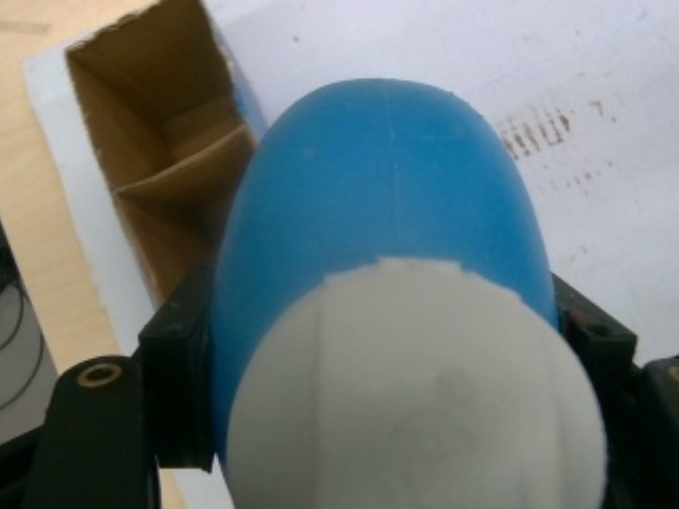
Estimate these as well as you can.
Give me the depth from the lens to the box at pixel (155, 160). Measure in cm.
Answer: 39.1
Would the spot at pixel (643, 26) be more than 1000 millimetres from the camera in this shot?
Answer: no
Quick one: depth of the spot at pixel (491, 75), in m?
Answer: 0.441
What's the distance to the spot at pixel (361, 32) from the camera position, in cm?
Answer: 44.5
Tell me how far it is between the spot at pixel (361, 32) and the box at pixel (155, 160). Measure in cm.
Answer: 23.0
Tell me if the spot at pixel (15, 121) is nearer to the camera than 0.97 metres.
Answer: yes
